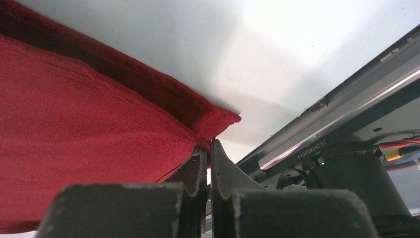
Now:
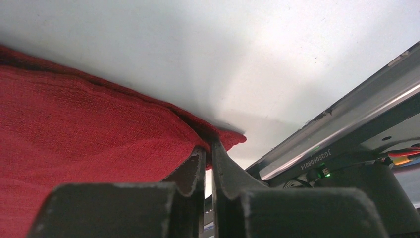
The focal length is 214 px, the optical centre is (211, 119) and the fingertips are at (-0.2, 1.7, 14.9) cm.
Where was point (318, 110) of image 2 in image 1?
[314, 98]
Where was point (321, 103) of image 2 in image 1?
[318, 91]
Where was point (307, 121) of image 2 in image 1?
[304, 108]
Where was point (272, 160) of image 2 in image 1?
[271, 150]
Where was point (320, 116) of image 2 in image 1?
[317, 107]
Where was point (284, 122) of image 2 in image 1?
[284, 108]
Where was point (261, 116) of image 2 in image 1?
[262, 100]
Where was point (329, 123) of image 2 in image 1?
[326, 115]
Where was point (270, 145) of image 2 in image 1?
[270, 131]
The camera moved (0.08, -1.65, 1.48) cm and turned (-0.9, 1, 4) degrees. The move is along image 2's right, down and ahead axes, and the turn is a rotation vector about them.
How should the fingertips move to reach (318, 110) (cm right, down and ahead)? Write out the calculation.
Same point in image 1: (314, 98)
Lens distortion: small
Corrected for the turn = (314, 98) rotated by (0.9, -1, -4) degrees = (308, 88)
Parallax in y = 88 − 110 = -22 px
Pixels from centre = 88 − 119 = -31 px
Depth = (focal length × move down − pixels from centre × move ahead) ÷ parallax = (214 × (-1.65) − (-31) × 1.48) ÷ (-22) = (-353.1 − (-45.88)) ÷ (-22) = -307.22 ÷ (-22) = 14.0 cm
Right of the camera = (x − centre x) × depth ÷ focal length = (318 − 211) × 14.0 ÷ 214 = 7.0 cm
Down from the camera = (y − centre y) × depth ÷ focal length = (110 − 119) × 14.0 ÷ 214 = -0.6 cm
Offset = (right, down, depth) − fingertips = (7.0, -0.6, 14.0) − (-0.2, 1.7, 14.9) = (7.2, -2.3, -0.9) cm
Between the fingers? no
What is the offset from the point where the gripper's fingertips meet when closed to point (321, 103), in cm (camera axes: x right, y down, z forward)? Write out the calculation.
Same point in image 1: (318, 91)
Lens distortion: small
Corrected for the turn = (318, 91) rotated by (0.9, -1, -4) degrees = (311, 81)
Parallax in y = 81 − 103 = -22 px
Pixels from centre = 81 − 119 = -38 px
Depth = (focal length × move down − pixels from centre × move ahead) ÷ parallax = (214 × (-1.65) − (-38) × 1.48) ÷ (-22) = (-353.1 − (-56.24)) ÷ (-22) = -296.86 ÷ (-22) = 13.5 cm
Right of the camera = (x − centre x) × depth ÷ focal length = (321 − 211) × 13.5 ÷ 214 = 6.9 cm
Down from the camera = (y − centre y) × depth ÷ focal length = (103 − 119) × 13.5 ÷ 214 = -1.0 cm
Offset = (right, down, depth) − fingertips = (6.9, -1.0, 13.5) − (-0.2, 1.7, 14.9) = (7.1, -2.7, -1.4) cm
Between the fingers? no
